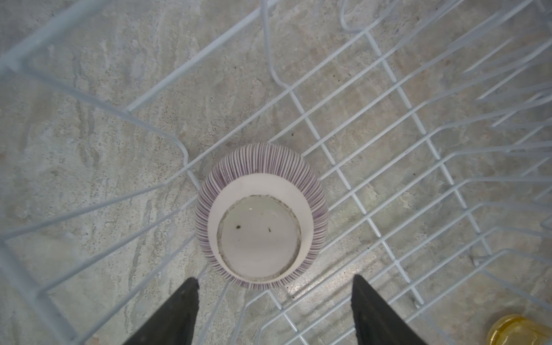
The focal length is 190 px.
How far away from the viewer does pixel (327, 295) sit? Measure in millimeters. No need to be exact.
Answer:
203
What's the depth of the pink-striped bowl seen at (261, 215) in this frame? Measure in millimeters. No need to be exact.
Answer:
116
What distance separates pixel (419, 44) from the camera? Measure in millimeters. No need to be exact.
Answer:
191
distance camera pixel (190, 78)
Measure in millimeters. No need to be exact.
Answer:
187
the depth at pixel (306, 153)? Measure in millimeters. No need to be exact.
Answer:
194
